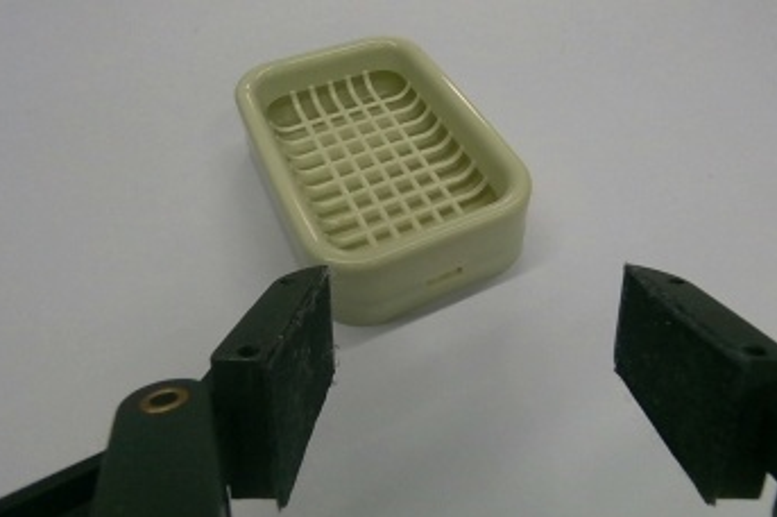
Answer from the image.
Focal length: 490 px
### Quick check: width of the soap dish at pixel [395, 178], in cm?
8.4 centimetres

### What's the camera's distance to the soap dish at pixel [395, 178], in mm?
191 millimetres

